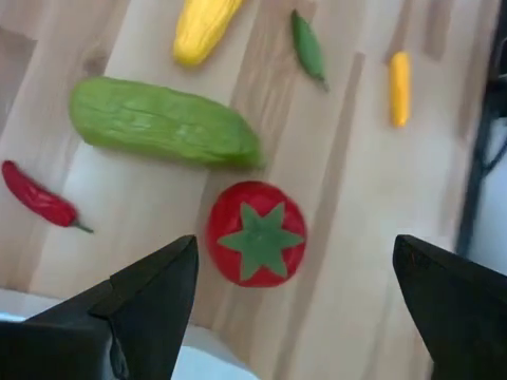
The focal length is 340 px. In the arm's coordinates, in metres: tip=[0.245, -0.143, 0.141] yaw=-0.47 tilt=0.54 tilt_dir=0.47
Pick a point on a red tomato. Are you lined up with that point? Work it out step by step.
Red tomato: pixel (256, 193)
Going straight down, the gripper lands at: (232, 239)
Offset right in the image ≈ 0.015 m
Offset up in the image ≈ 0.027 m
Image right, in the arm's axes = (cos(yaw), sin(yaw)) = (cos(-0.47), sin(-0.47)) = (0.892, -0.453)
Image up, in the arm's axes = (-sin(yaw), cos(yaw)) = (0.453, 0.892)
Move = offset right * image right + offset up * image up = 0.015 * (0.892, -0.453) + 0.027 * (0.453, 0.892) = (0.026, 0.017) m
Target = tip + move = (0.245, -0.143) + (0.026, 0.017) = (0.271, -0.126) m
Length of the move = sqrt(0.026^2 + 0.017^2) = 0.031 m
Lined up (within 0.02 m)? 0.031 >= 0.02, so no
